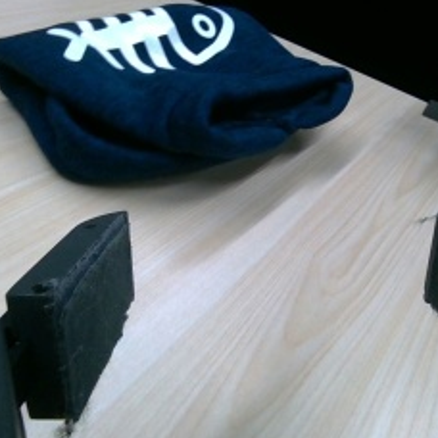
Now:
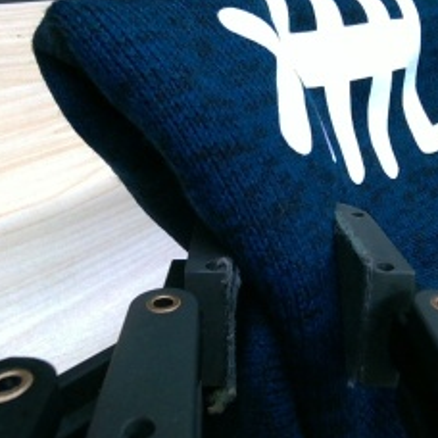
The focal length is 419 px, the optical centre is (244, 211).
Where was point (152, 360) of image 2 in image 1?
on the gripper
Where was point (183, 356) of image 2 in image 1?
on the gripper
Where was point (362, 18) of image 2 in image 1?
moved
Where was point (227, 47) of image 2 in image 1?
moved
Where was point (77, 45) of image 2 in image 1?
moved
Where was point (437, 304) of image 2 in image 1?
on the gripper
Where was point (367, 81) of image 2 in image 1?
moved
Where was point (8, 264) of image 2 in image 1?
out of view
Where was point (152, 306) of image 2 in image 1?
on the gripper
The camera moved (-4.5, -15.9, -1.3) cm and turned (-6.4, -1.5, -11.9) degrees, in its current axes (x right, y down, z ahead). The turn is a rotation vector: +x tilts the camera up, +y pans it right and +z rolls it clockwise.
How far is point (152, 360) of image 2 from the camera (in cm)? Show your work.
In image 1: it moves with the camera, so can't triangulate
Depth ≈ 5.7 cm
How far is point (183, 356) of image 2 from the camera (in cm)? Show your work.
In image 1: it moves with the camera, so can't triangulate
Depth ≈ 5.8 cm
